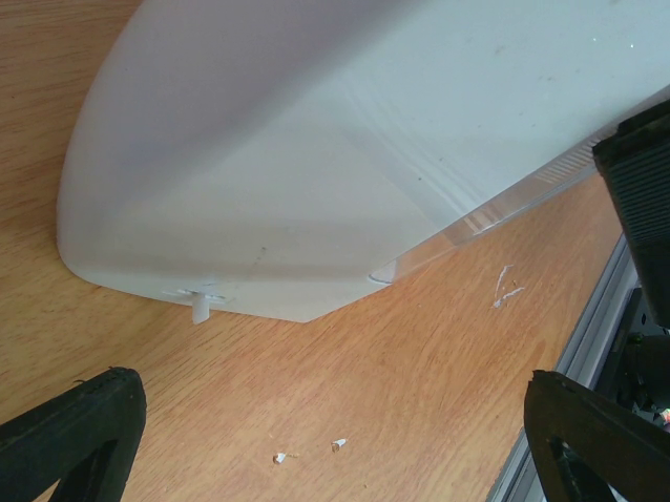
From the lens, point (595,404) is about 75 millimetres away.
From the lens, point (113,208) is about 98 millimetres away.
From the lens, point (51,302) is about 135 millimetres away.
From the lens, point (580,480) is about 80 millimetres away.
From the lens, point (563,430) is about 79 millimetres away.
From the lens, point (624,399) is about 343 millimetres away.
